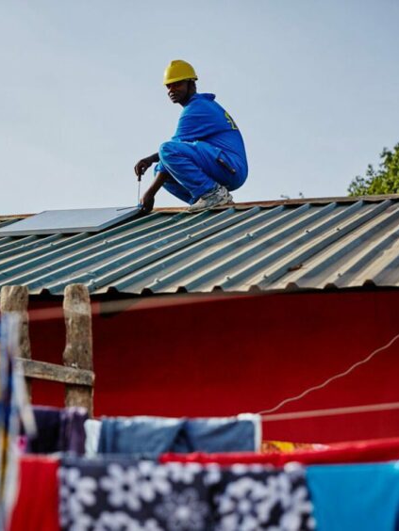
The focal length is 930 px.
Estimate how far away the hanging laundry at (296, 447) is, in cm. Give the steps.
Edges: (261, 446), (324, 446)
Real size: about 31.6 cm
Apparent size = 324 - 261 = 63 px
Depth = focal length * real size / apparent size = 930 * 31.6 / 63 = 466.5 cm
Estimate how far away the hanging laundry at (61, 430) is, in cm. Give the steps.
Edges: (28, 439), (86, 439)
Real size: about 25.8 cm
Apparent size = 86 - 28 = 58 px
Depth = focal length * real size / apparent size = 930 * 25.8 / 58 = 413.7 cm
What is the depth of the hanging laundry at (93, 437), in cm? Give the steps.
Edges: (92, 418), (92, 456)
Real size: about 16.7 cm
Apparent size = 456 - 418 = 38 px
Depth = focal length * real size / apparent size = 930 * 16.7 / 38 = 408.7 cm
